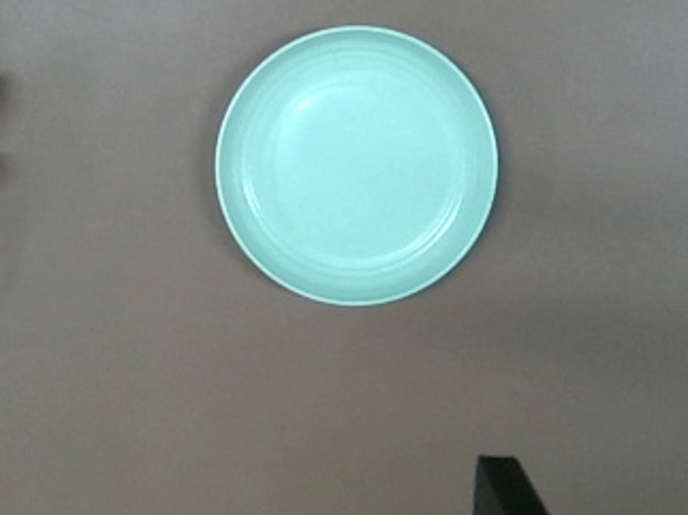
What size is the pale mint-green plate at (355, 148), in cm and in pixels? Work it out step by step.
Actual size ≈ 19.9 cm
Edge pixels: (216, 165), (496, 165)
Size in pixels = 496 − 216 = 280 px
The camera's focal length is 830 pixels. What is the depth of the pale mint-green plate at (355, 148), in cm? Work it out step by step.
Depth = focal length × actual size ÷ size in pixels = 830 × 19.9 ÷ 280 = 59.0 cm
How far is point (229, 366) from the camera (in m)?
0.637
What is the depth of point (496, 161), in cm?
58.3
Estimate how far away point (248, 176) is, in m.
0.605
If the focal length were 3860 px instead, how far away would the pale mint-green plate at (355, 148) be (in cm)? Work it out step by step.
Depth = focal length × actual size ÷ size in pixels = 3860 × 19.9 ÷ 280 = 274.3 cm
